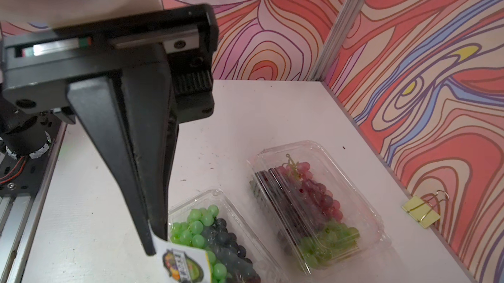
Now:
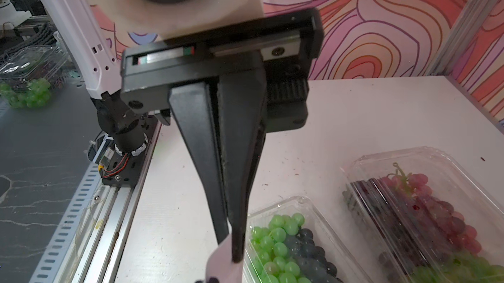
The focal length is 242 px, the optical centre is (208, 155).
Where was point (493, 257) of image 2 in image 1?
[349, 222]
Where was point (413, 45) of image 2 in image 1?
[299, 55]
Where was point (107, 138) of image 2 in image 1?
out of view
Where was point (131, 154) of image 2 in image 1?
[29, 156]
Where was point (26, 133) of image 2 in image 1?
out of view
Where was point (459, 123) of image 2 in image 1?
[329, 120]
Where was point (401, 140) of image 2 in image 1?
[292, 134]
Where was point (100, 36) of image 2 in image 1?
out of view
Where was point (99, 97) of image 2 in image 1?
out of view
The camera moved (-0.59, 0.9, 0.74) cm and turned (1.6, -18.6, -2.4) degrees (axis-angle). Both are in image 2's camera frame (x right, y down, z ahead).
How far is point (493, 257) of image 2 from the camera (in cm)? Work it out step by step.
Same point in image 1: (349, 222)
Lens distortion: small, but non-square pixels can throw off triangulation
Depth by eye ≈ 31.4 cm
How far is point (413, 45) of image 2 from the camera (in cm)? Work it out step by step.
Same point in image 1: (299, 55)
Lens distortion: small, but non-square pixels can throw off triangulation
Depth by eye ≈ 63.6 cm
